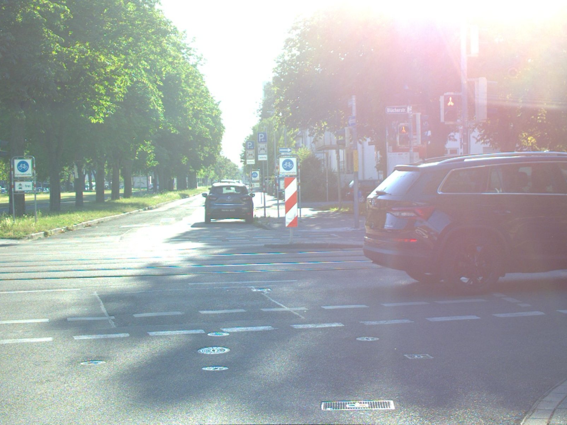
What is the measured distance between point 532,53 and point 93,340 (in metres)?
22.6

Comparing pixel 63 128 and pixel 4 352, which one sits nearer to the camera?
pixel 4 352

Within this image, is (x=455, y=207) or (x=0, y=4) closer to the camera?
(x=455, y=207)

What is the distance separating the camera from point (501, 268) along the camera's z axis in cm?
1432

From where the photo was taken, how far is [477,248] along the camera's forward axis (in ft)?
46.6

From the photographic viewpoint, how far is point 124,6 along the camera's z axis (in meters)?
47.2

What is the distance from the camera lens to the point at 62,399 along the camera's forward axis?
8618 millimetres

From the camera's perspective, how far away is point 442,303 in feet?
45.6

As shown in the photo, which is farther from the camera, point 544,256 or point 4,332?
point 544,256

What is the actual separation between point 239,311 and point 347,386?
14.9ft

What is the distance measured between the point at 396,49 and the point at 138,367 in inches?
1077

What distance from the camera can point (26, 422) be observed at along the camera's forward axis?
25.9 ft

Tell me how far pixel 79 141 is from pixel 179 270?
49092 mm

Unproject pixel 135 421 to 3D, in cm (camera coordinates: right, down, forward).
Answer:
(-94, 132, 772)

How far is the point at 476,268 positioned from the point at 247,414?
6857mm

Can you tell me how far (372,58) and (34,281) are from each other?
28.3 meters

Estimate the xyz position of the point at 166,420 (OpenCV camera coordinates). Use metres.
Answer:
(-0.76, 1.34, 7.85)

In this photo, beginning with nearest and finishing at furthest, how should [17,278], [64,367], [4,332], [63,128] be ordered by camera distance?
1. [64,367]
2. [4,332]
3. [17,278]
4. [63,128]

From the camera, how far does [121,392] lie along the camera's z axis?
891cm

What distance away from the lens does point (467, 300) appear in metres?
14.1

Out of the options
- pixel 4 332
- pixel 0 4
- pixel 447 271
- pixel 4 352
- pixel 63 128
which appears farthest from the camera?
pixel 63 128

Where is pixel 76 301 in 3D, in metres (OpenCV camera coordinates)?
(-2.50, 1.07, 14.68)

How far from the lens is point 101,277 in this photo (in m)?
17.8
